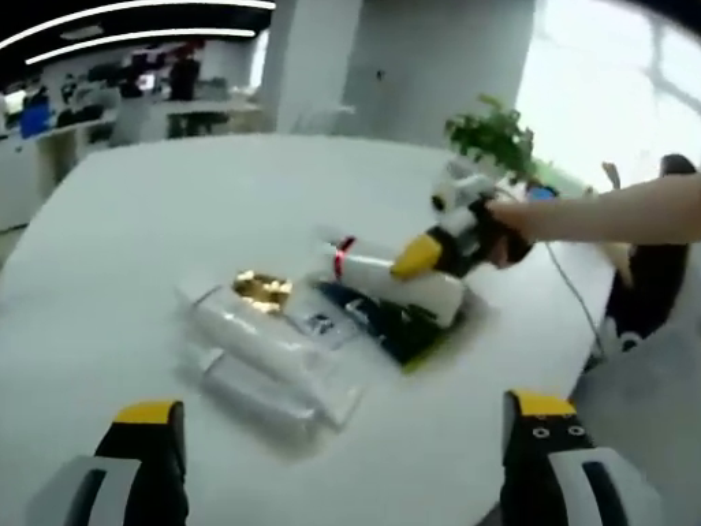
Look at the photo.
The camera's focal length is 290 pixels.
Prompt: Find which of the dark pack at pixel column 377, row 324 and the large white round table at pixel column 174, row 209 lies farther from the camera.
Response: The large white round table.

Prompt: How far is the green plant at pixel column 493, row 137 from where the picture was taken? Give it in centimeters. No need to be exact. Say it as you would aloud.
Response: Eighty-six centimetres.

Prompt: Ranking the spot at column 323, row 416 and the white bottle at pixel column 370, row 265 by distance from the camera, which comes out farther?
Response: The white bottle at pixel column 370, row 265.

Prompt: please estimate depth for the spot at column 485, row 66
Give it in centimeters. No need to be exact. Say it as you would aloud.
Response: Two hundred five centimetres.

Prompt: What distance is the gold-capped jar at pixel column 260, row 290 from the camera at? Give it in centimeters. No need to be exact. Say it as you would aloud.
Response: Thirty centimetres.

